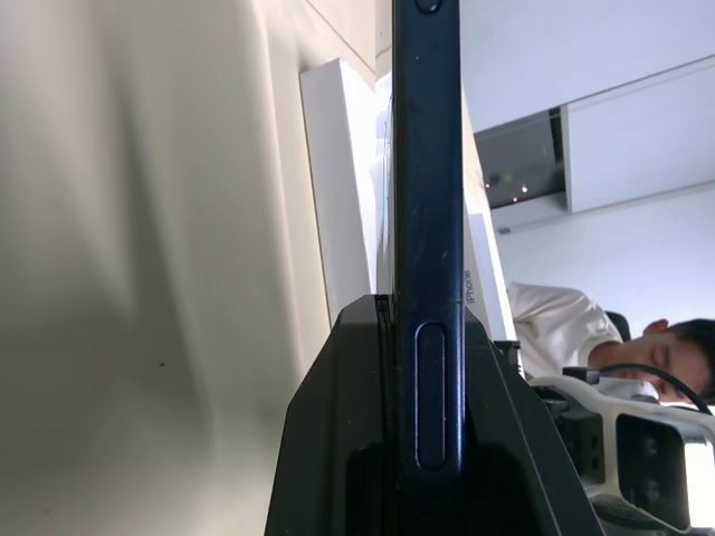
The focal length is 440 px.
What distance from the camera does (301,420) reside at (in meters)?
0.065

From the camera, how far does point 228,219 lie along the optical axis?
13.4 cm

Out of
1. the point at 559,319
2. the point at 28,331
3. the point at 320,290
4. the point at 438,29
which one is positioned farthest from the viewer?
the point at 559,319

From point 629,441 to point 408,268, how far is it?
19.5 centimetres

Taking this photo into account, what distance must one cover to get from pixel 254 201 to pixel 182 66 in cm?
4.5

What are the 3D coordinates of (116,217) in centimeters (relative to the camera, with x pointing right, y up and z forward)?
(-5.5, 1.2, 10.0)

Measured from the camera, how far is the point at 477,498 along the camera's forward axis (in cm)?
6.1

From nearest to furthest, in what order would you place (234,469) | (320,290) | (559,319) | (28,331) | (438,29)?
(438,29), (28,331), (234,469), (320,290), (559,319)

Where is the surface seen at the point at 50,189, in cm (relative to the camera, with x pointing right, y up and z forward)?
(-6.2, 1.6, 8.7)

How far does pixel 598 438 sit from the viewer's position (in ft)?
0.679

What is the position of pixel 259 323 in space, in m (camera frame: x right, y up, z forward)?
(-0.031, -0.017, 0.138)

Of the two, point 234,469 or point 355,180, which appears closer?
point 234,469

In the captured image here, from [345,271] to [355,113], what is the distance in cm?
7.7

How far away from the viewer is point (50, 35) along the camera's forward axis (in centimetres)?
9.3

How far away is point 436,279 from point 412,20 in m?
0.036

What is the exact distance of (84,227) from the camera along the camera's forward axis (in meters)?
0.092

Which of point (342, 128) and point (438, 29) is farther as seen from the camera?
point (342, 128)

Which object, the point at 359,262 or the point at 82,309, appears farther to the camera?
the point at 359,262

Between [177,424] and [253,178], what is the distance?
8.3 cm

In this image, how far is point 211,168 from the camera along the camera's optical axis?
5.16 inches

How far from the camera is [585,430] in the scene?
0.212 m

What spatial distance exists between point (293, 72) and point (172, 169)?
0.104 metres

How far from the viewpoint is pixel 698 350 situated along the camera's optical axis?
851 millimetres
